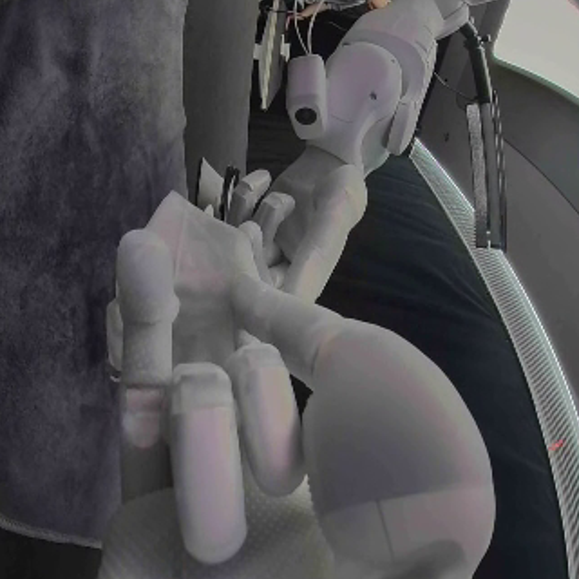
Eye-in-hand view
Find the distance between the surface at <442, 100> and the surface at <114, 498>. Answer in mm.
3093 mm
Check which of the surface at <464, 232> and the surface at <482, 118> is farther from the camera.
The surface at <464, 232>
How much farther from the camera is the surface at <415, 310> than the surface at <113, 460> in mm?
1038 mm
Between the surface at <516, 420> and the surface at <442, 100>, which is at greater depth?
The surface at <442, 100>
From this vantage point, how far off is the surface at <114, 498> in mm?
144 mm
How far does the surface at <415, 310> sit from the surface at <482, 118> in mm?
832 mm
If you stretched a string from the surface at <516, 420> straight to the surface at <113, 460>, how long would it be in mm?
1575 mm
